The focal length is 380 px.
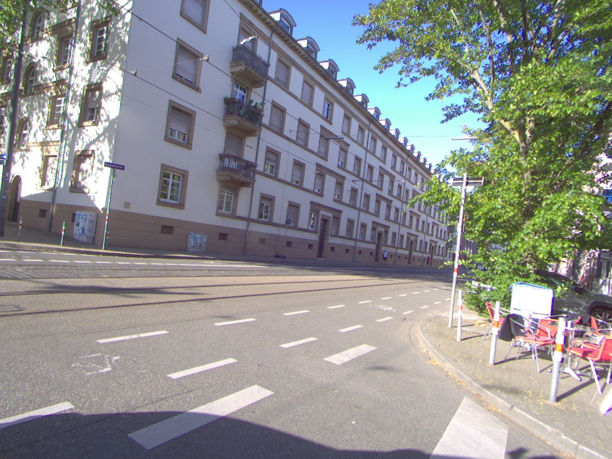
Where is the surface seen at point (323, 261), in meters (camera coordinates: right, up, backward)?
(1.60, -2.76, -34.18)

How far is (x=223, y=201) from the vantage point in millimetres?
24046

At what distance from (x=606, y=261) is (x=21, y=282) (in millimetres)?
36015

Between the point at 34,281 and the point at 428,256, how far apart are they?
221ft

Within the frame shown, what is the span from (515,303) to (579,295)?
176 inches

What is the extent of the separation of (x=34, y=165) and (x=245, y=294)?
1839 cm

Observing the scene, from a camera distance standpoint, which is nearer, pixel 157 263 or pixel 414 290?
pixel 157 263

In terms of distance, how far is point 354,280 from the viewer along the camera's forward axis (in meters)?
18.8

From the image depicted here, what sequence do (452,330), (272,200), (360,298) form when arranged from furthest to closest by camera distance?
(272,200)
(360,298)
(452,330)

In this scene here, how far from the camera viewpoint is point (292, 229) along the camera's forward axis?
3008cm

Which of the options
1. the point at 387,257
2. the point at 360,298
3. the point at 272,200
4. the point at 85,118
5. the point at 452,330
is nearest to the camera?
the point at 452,330

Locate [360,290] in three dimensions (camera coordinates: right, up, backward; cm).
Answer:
(208, -226, -1444)

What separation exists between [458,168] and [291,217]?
2102 centimetres

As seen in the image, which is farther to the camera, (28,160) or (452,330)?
(28,160)

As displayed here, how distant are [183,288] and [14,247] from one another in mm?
8540

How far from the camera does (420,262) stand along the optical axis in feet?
211

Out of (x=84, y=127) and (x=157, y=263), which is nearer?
(x=157, y=263)

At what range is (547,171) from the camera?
9.36 meters

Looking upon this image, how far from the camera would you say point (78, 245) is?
16235 mm

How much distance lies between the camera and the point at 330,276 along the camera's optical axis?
61.9ft

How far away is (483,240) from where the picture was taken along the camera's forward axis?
9904 millimetres

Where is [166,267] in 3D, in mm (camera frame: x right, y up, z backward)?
(-5069, -1331, -13677)

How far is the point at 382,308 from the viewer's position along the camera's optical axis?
35.9 feet
